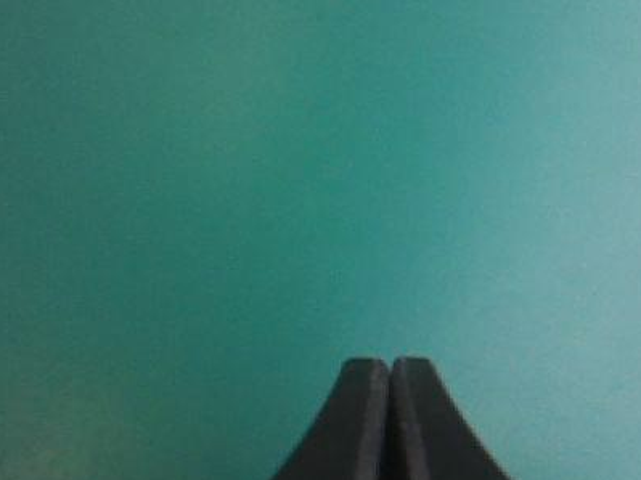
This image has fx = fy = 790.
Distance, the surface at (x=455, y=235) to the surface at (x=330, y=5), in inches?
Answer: ~5.5 in
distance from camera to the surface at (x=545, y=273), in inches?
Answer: ~12.7 in
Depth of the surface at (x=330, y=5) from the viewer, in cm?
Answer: ~39.4 cm
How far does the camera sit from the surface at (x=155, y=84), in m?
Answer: ~0.405 m
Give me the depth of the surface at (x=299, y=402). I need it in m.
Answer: ~0.333 m
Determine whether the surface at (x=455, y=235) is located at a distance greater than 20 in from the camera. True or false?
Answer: false
